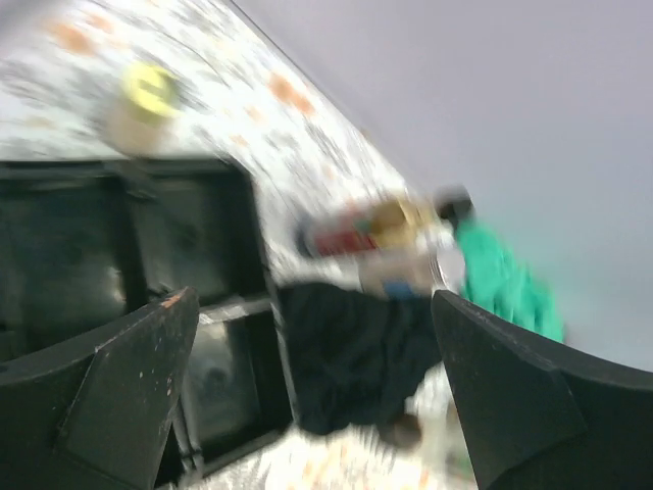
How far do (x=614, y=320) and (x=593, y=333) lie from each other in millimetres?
54

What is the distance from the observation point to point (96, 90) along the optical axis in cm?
43.3

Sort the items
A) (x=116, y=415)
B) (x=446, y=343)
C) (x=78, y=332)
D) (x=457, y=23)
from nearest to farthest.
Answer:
(x=116, y=415), (x=446, y=343), (x=78, y=332), (x=457, y=23)

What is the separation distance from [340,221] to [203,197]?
0.548 ft

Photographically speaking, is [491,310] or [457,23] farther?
[491,310]

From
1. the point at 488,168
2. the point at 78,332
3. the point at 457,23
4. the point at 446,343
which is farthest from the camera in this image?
the point at 488,168

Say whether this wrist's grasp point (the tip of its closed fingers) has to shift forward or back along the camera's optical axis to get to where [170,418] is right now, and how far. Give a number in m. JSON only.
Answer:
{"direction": "back", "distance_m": 0.025}

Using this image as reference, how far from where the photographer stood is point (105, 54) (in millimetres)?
442

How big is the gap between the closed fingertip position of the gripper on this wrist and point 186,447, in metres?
0.294

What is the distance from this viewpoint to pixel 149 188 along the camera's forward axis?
1.397ft

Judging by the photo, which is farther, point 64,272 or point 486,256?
point 486,256

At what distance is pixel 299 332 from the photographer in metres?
0.482

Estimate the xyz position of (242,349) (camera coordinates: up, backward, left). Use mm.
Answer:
(-120, -478, 91)

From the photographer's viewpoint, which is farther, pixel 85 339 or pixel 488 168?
pixel 488 168

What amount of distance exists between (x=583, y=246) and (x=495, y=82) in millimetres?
412

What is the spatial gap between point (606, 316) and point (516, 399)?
41.78 inches

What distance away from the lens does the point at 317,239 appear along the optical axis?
1.646 feet

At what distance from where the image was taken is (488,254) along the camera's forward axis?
737mm

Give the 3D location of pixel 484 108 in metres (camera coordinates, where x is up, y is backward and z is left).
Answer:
(0.199, -0.565, -0.235)

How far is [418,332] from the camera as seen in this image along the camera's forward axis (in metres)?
0.588

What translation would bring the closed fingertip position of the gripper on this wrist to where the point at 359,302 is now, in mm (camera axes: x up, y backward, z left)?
(-55, -391, -57)

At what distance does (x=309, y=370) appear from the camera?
0.507 meters

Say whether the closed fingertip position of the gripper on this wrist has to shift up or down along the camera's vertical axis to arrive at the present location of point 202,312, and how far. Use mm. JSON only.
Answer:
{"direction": "down", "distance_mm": 43}

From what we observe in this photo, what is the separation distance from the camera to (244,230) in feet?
1.420

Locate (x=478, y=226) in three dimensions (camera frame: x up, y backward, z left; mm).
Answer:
(43, -758, -303)

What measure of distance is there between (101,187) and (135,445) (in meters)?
0.382

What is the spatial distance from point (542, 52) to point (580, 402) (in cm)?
52.5
